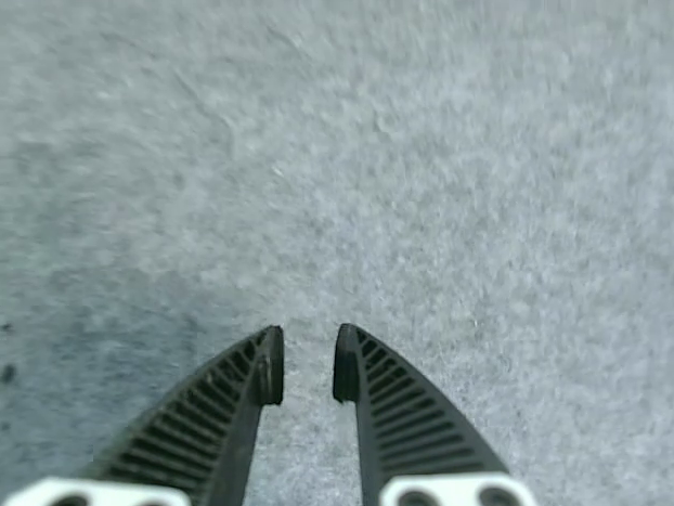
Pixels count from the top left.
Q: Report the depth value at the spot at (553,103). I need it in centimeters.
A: 26.2
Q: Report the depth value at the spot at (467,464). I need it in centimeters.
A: 8.2
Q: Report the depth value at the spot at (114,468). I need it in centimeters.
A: 7.8
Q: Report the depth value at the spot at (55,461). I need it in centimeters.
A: 19.4
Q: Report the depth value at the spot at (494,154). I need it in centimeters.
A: 25.0
